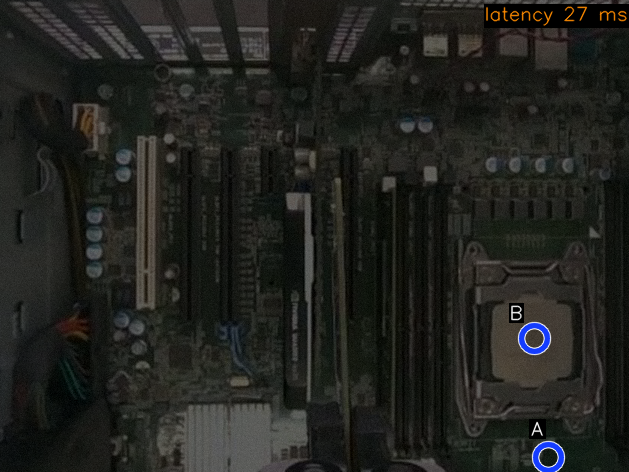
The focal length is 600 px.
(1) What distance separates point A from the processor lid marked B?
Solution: approx. 67 millimeters
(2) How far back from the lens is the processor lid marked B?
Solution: approx. 316 millimeters
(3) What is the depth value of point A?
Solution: approx. 326 millimeters
